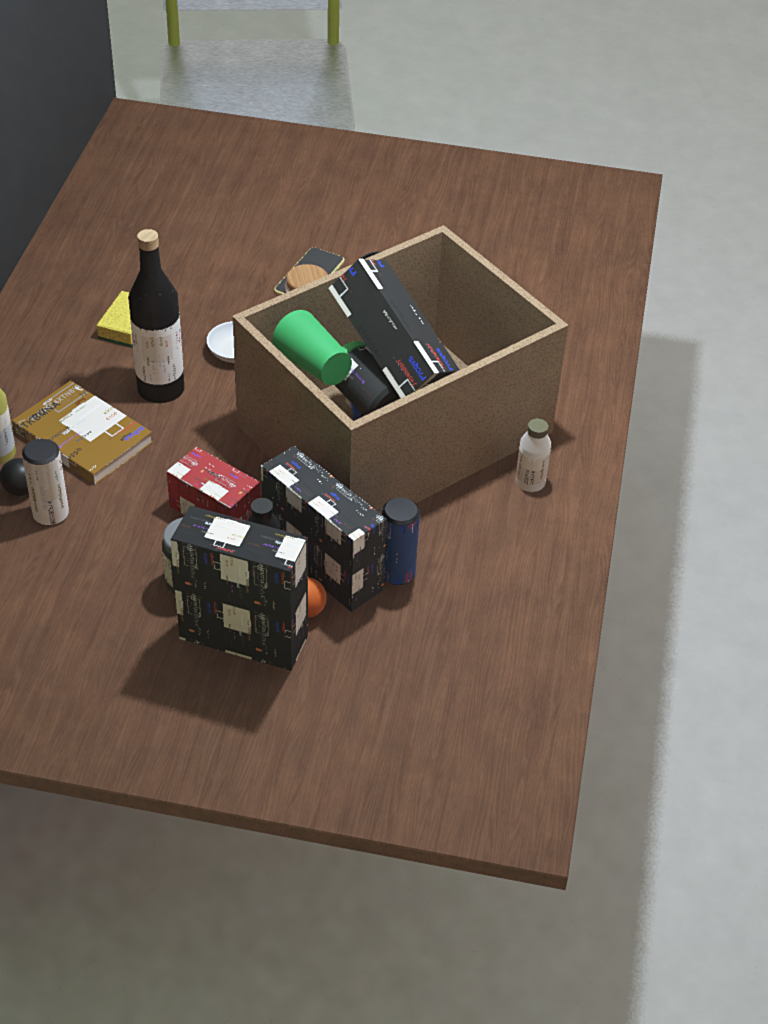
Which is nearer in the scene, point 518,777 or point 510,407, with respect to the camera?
point 518,777

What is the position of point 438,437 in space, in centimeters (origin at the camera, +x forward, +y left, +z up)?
(238.3, -8.0, 11.0)

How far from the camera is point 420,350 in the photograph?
2324mm

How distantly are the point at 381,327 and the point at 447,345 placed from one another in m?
0.362

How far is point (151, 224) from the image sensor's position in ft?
9.565

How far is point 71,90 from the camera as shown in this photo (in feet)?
9.679

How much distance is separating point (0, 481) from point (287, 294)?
0.511 m

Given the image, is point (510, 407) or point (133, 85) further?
point (133, 85)

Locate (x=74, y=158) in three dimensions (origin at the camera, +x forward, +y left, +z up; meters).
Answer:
(3.027, 0.578, 0.661)

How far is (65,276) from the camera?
2.804 metres

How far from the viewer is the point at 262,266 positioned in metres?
2.842

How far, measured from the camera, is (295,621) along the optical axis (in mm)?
2171

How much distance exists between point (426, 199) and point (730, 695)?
1.117m

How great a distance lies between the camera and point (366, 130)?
4.462 meters

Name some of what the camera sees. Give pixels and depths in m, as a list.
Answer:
- can [401, 540]: 2.264 m
- cup [311, 347]: 2.360 m

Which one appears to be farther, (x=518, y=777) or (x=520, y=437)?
(x=520, y=437)

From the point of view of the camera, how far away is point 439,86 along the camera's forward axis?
4631 mm

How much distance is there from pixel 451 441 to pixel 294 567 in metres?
0.425
